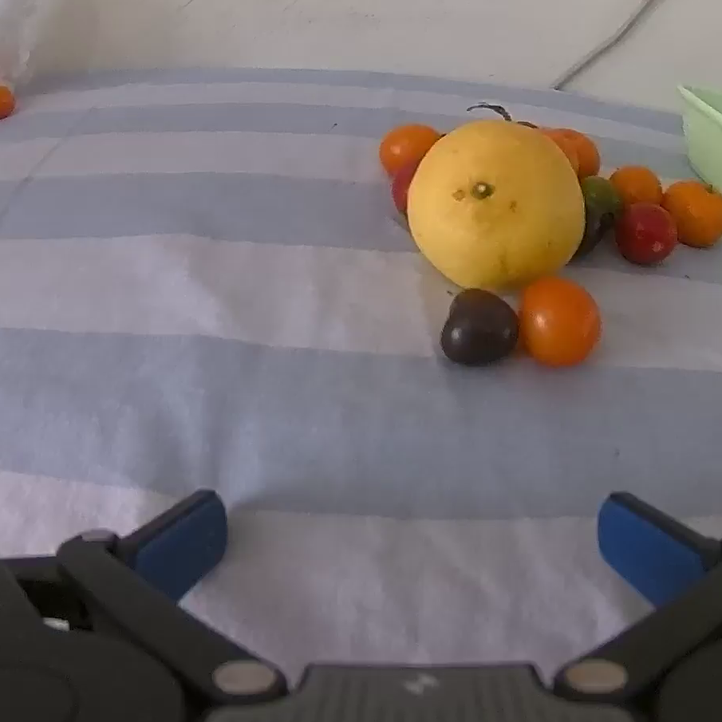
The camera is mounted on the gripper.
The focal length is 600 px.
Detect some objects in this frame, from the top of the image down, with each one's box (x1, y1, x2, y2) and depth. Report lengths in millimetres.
- yellow round fruit: [407, 120, 585, 291], 202 mm
- orange cherry tomato: [379, 124, 442, 177], 273 mm
- orange cherry tomato: [544, 128, 601, 180], 289 mm
- orange cherry tomato: [610, 166, 663, 206], 274 mm
- dark green tomato: [581, 176, 620, 215], 261 mm
- dark green tomato: [570, 198, 615, 263], 260 mm
- red cherry tomato: [615, 203, 677, 266], 252 mm
- orange cherry tomato: [519, 277, 602, 367], 197 mm
- dark green tomato: [440, 289, 519, 366], 197 mm

